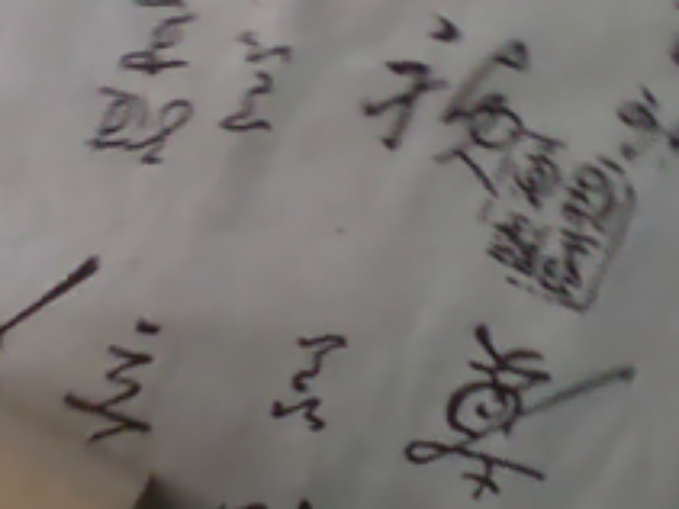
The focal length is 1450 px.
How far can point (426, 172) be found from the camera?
0.312m

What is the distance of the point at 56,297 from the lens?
30.5cm

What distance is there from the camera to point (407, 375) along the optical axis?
310mm

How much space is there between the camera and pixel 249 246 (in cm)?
30.8

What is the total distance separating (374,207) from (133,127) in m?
0.054

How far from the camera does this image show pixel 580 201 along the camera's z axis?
313 mm

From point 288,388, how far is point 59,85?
81 millimetres

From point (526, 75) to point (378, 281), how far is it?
5.4 cm

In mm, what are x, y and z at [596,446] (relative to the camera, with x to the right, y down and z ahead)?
(55, 41, 313)

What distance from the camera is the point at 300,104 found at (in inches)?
12.17

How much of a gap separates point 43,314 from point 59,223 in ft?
0.064

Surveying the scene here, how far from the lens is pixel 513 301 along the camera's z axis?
312 mm

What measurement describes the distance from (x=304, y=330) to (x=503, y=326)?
4.3 centimetres

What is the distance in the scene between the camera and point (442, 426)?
31.1 centimetres

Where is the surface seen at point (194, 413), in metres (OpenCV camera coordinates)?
(-0.031, 0.034, 0.306)

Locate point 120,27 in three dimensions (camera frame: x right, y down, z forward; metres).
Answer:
(-0.047, -0.048, 0.307)

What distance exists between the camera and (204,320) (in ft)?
1.007

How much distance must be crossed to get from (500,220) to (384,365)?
4.0cm
